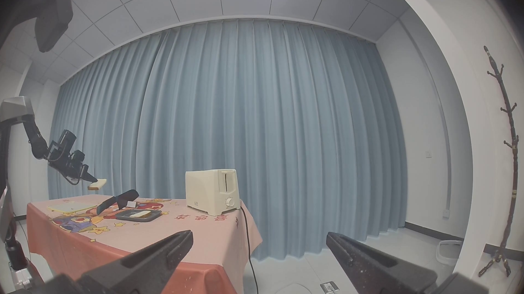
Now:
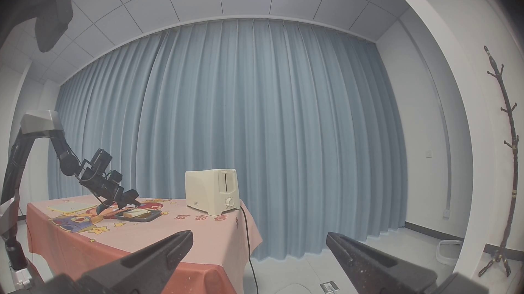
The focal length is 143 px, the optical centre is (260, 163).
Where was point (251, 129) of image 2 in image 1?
[251, 129]
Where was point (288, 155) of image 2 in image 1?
[288, 155]
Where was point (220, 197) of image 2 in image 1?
[220, 197]
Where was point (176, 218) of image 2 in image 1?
[176, 218]
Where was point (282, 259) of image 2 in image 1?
[282, 259]
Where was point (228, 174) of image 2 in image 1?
[228, 174]
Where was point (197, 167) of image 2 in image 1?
[196, 167]
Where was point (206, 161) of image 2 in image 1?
[205, 161]
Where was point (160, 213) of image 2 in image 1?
[161, 213]
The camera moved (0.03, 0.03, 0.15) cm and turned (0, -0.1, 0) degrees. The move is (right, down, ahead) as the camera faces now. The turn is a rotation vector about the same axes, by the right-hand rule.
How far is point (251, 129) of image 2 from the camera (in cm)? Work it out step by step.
Match in image 1: (251, 129)
Lens distortion: small
Corrected for the turn = (251, 129) rotated by (0, 0.1, 0) degrees = (251, 129)
Parallax in x = 251 - 251 = 0 px, too small to triangulate
Depth by eye: about 129.8 cm
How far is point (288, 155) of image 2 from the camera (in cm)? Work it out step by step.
Match in image 1: (288, 155)
Lens distortion: small
Corrected for the turn = (288, 155) rotated by (0, 0.1, 0) degrees = (288, 155)
Parallax in x = 288 - 288 = 0 px, too small to triangulate
Depth by eye: about 131.3 cm
